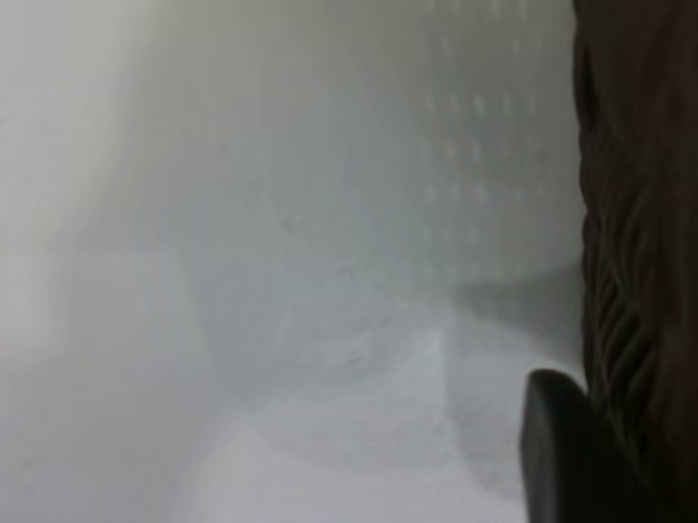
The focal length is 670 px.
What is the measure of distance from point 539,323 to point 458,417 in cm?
3.8

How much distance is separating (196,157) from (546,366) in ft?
0.373

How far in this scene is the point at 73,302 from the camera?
0.172m

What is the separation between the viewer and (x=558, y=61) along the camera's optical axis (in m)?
0.156

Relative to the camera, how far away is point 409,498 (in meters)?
0.213

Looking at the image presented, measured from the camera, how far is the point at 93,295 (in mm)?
172

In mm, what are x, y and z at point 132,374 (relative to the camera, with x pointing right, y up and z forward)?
(-61, -29, 183)

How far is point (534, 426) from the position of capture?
0.381 feet

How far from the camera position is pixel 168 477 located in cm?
20.0

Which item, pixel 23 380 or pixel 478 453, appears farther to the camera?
pixel 478 453

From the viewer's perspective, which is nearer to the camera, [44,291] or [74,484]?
[44,291]

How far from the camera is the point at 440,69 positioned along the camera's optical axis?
0.154 metres

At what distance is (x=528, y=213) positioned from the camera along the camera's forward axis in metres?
0.173

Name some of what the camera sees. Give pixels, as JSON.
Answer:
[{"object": "basket wall", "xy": [644, 218]}]

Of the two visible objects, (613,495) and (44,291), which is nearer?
(613,495)

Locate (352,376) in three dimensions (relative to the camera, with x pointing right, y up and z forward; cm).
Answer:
(-0.1, -3.1, 19.0)

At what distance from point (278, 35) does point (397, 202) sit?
0.048m
